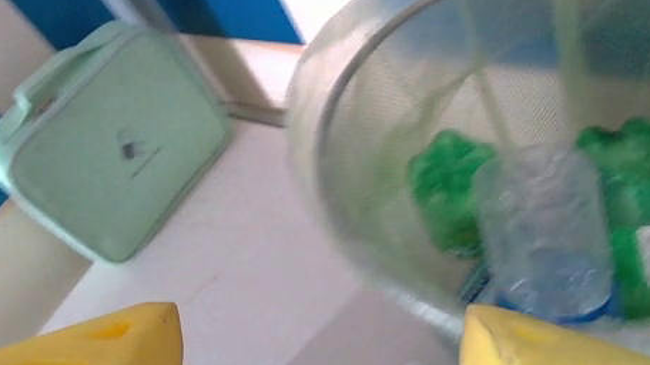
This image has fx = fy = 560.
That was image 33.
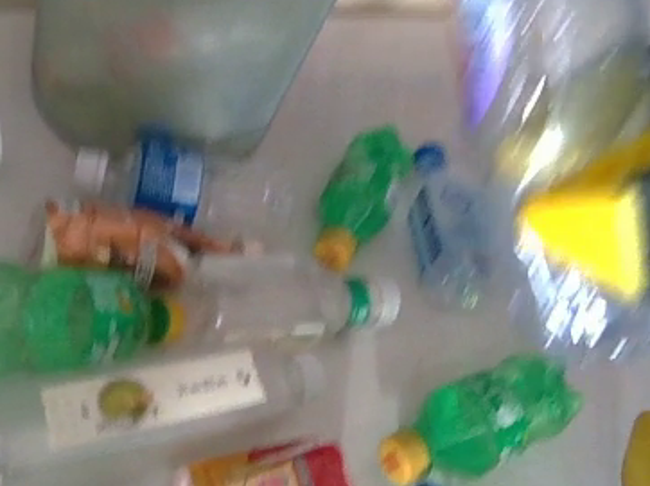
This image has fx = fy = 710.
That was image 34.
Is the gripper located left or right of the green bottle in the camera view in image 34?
Left
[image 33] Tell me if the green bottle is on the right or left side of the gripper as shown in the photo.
Right
